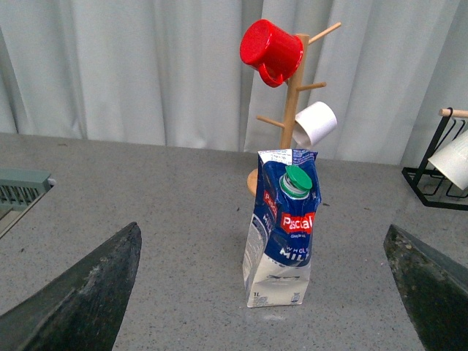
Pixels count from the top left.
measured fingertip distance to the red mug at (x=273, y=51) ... 368 millimetres
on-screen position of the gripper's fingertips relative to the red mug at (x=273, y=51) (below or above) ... below
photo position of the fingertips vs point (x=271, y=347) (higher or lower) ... higher
